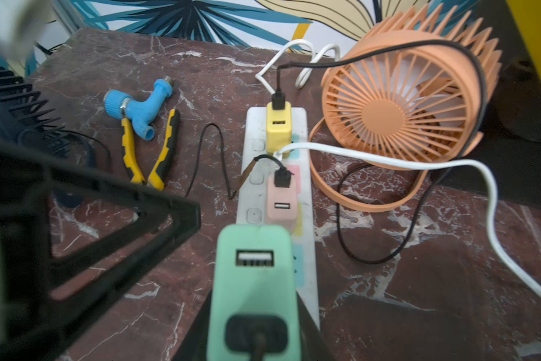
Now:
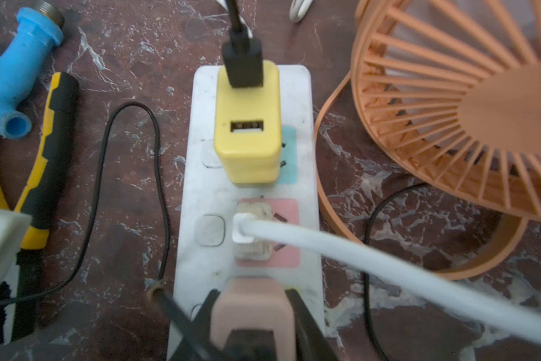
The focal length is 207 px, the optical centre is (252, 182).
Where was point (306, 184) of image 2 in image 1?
[304, 158]
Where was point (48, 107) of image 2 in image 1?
[169, 124]
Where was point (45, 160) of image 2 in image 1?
[168, 148]
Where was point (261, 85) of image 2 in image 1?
[284, 109]
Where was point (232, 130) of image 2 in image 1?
[273, 124]
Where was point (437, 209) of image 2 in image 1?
[378, 180]
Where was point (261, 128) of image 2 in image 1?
[284, 123]
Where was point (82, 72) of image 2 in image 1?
[181, 110]
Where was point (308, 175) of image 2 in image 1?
[304, 154]
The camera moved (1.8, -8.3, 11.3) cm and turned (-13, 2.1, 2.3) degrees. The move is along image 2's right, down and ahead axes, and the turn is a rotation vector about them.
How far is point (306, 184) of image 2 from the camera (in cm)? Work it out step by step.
Match in image 1: (304, 158)
Lens distortion: small
Without the rotation = (304, 158) rotated by (13, -2.1, -2.3) degrees = (297, 107)
Shift in y = 107 − 184 = -77 px
Pixels from centre = 107 − 182 = -75 px
Depth = (focal length × move down − pixels from centre × move ahead) / shift = (207 × (-8.3) − (-75) × 11.3) / (-77) = (-1718.1 − (-847.5)) / (-77) = -870.6 / (-77) = 11.3 cm
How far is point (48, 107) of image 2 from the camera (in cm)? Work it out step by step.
Match in image 1: (169, 124)
Lens distortion: small
Without the rotation = (169, 124) rotated by (13, -2.1, -2.3) degrees = (148, 71)
Shift in x = 148 − 48 = 100 px
Pixels from centre = 148 − 252 = -104 px
Depth = (focal length × move right − pixels from centre × move ahead) / shift = (207 × 1.8 − (-104) × 11.3) / 100 = (372.6 − (-1175.2)) / 100 = 1547.8 / 100 = 15.5 cm
